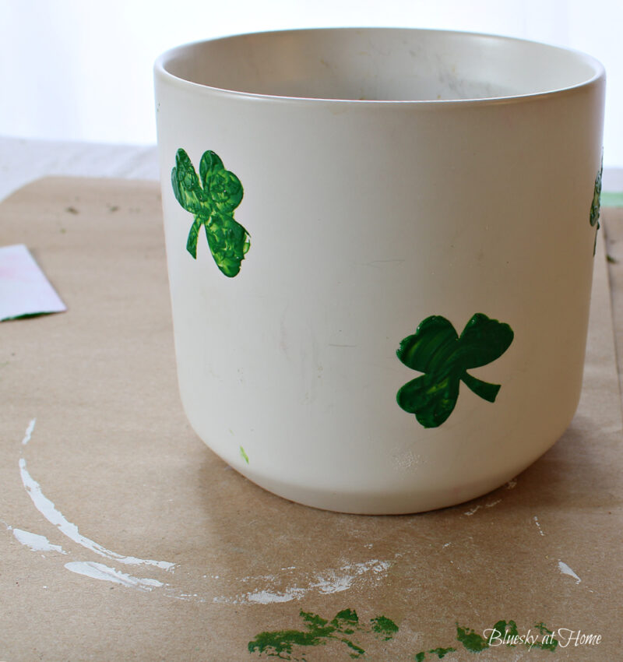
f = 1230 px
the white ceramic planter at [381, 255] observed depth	0.45 meters.
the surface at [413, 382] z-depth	0.47 meters.
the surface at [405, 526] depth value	0.52 meters.
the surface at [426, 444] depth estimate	0.48 meters.
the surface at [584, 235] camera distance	0.48 meters.
